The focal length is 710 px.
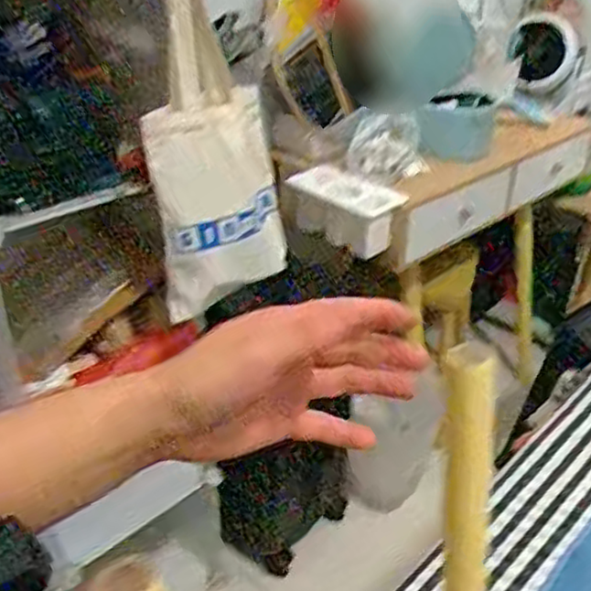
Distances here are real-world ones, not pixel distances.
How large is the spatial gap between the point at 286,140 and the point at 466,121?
1.296ft

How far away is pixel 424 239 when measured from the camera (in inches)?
55.36

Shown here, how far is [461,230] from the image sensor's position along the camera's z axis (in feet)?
4.902

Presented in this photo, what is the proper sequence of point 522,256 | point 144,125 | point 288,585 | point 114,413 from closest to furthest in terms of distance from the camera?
point 114,413, point 144,125, point 288,585, point 522,256

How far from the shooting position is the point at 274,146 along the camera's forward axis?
1.605m

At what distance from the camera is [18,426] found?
346 mm

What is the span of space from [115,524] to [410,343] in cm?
88.5

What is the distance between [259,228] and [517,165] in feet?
2.576

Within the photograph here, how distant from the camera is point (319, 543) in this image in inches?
60.92

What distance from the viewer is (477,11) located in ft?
6.066

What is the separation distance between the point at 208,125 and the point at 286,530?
97.2 cm

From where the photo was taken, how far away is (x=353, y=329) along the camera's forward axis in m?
0.393

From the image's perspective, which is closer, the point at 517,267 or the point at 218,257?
the point at 218,257

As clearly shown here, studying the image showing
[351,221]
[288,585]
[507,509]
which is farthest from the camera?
[288,585]

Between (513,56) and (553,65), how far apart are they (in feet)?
0.516

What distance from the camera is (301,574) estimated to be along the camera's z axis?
5.049 ft

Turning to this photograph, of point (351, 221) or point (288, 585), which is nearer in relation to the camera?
point (351, 221)

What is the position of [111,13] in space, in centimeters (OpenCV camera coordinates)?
(-23.4, -35.8, 92.7)

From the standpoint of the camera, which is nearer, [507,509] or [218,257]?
[507,509]

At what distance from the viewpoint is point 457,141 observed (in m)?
1.561

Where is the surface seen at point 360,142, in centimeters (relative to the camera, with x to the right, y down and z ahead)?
(12.9, -30.0, 140.3)

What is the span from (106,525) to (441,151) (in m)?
1.015

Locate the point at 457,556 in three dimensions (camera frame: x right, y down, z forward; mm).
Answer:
(103, 166, 443)
